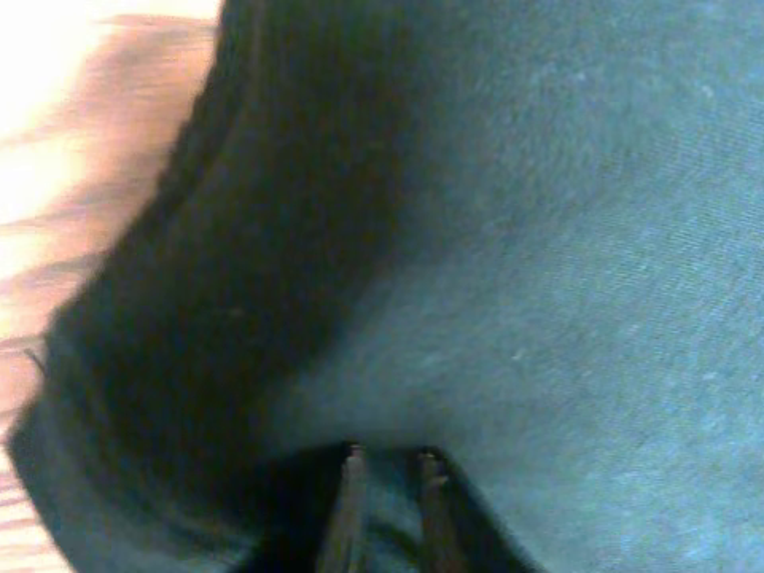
1. Using the camera on the wrist, should the hand be nudged up or down to point right at the garment at (x=510, y=245)?
Up
2. depth from camera for the garment at (x=510, y=245)
Use inches. No need to be exact.
Roughly 3 in
3. left or right to line up w/ the garment at (x=510, y=245)?
Right
